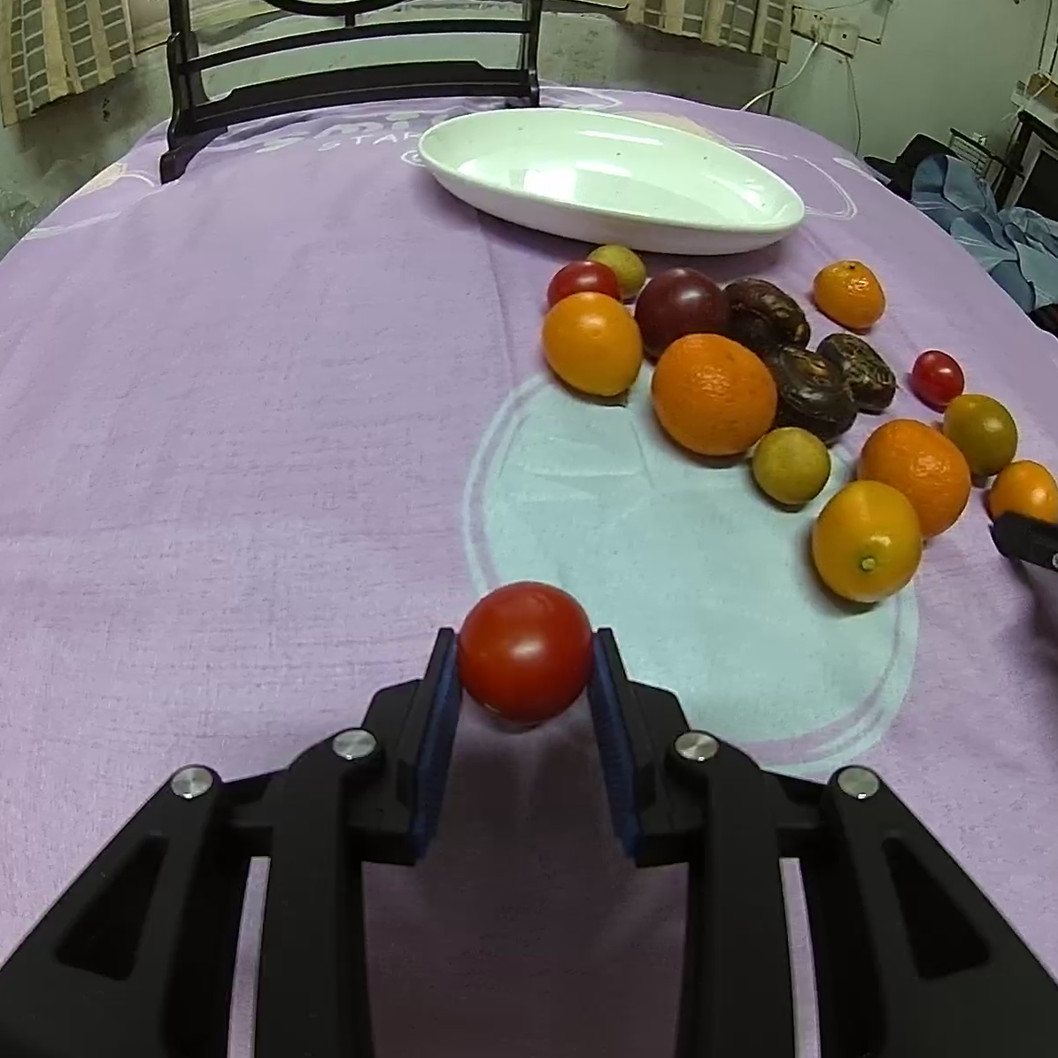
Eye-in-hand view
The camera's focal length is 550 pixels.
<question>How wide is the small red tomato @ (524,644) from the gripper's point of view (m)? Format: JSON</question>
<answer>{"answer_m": 0.027}</answer>
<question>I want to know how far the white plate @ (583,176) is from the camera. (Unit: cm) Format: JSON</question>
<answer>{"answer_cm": 33.0}</answer>
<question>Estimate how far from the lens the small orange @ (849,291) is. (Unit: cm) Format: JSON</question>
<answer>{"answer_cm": 23.8}</answer>
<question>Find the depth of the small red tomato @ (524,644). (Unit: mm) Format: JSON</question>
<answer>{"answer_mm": 104}</answer>
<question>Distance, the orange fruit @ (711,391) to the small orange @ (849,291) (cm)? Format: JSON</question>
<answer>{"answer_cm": 16.0}</answer>
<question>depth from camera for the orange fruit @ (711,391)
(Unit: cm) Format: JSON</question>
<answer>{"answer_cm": 16.2}</answer>
